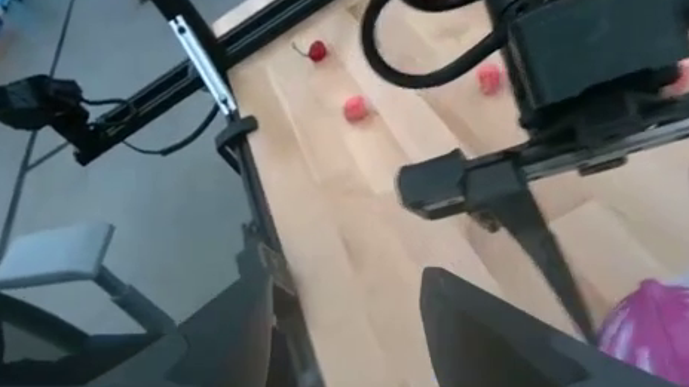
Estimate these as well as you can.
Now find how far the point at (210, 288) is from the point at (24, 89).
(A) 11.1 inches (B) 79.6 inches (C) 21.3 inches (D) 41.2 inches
D
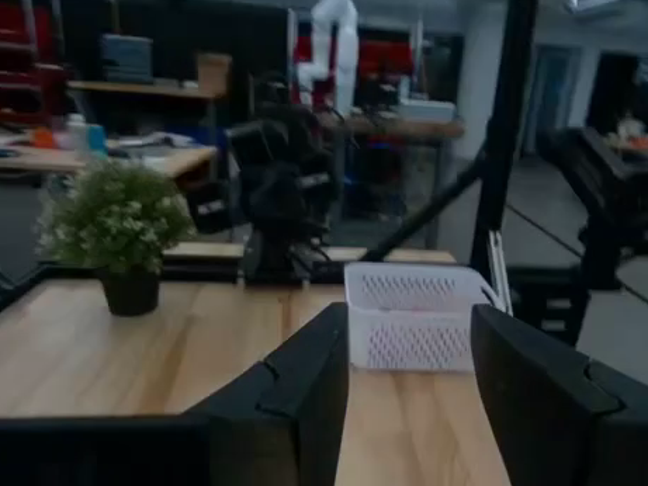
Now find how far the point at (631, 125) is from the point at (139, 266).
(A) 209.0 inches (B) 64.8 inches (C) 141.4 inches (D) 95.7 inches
A
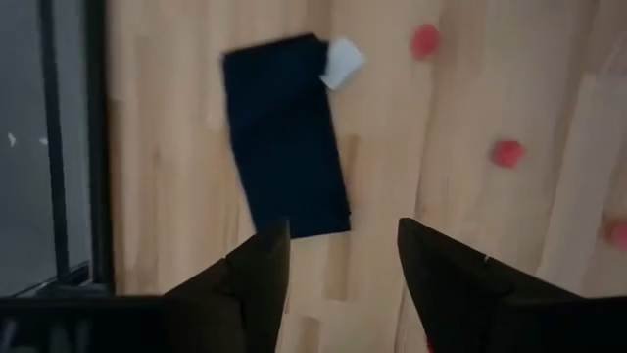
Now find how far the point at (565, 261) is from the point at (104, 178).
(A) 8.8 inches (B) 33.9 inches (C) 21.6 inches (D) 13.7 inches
C
